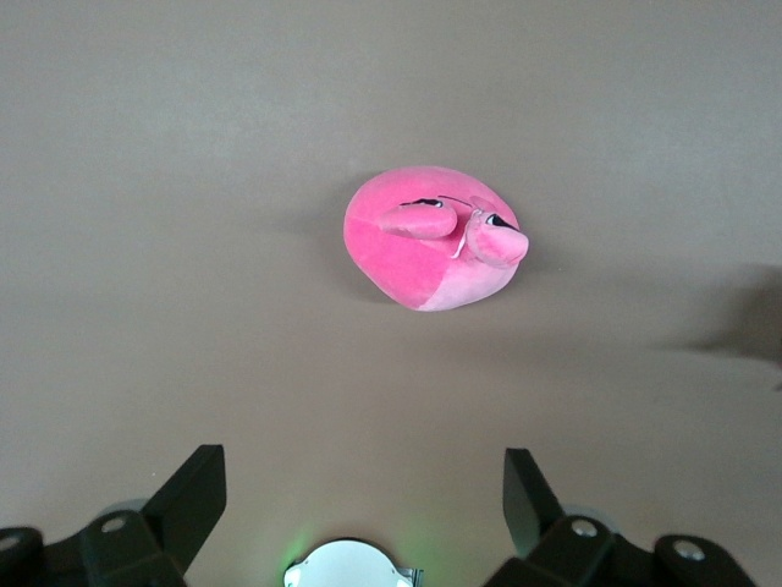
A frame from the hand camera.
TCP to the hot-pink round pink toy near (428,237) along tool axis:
0.23 m.
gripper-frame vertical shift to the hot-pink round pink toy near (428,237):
Up by 0.09 m.
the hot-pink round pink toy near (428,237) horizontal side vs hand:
Right.
